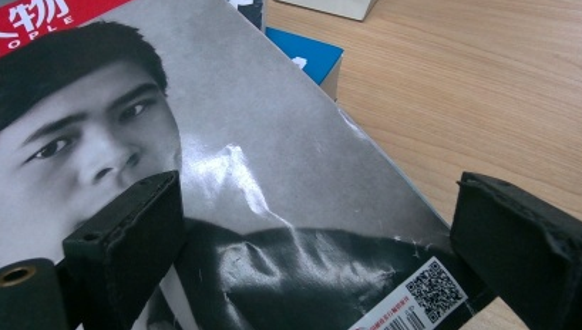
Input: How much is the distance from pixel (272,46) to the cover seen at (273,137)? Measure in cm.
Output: 5.2 centimetres
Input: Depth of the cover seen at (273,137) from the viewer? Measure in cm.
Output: 11.2 centimetres
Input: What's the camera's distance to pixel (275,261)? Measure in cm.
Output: 9.1 centimetres
